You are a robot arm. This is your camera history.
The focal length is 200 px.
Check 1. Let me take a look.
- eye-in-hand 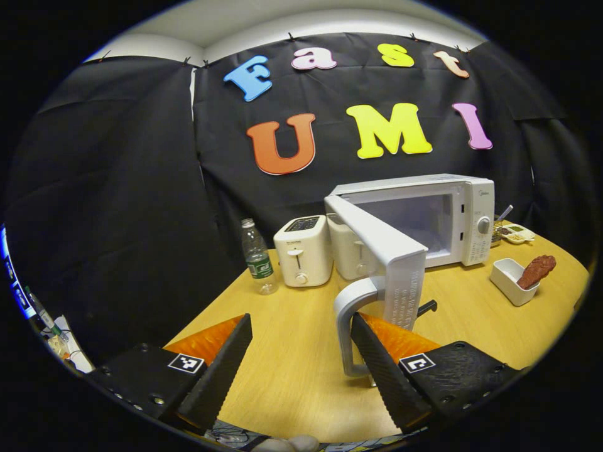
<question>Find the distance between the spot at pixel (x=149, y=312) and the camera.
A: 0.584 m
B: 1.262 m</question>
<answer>A</answer>
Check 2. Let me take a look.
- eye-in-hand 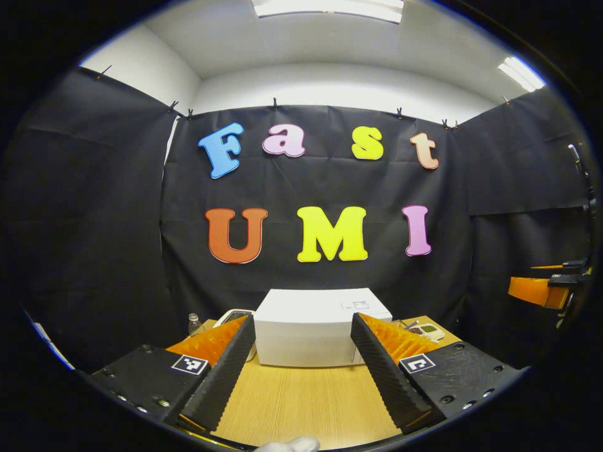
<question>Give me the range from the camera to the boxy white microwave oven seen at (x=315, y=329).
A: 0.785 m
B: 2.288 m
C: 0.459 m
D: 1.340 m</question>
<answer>C</answer>
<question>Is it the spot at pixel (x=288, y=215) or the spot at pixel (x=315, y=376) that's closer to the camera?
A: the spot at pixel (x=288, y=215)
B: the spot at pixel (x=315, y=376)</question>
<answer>B</answer>
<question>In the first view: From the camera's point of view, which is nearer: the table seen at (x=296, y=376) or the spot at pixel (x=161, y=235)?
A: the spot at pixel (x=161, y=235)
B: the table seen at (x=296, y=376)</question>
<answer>B</answer>
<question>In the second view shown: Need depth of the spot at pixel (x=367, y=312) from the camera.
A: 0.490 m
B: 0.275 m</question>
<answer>A</answer>
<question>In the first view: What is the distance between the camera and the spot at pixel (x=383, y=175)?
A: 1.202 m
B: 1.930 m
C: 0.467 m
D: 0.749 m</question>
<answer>D</answer>
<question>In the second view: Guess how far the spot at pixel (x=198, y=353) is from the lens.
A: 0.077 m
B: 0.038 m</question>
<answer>A</answer>
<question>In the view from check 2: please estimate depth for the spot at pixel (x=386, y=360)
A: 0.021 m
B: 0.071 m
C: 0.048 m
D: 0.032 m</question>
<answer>B</answer>
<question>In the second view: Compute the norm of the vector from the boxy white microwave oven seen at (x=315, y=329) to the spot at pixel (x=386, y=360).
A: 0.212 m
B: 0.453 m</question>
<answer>B</answer>
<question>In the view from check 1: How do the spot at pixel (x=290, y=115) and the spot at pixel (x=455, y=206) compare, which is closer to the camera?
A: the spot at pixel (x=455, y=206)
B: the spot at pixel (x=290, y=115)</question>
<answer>A</answer>
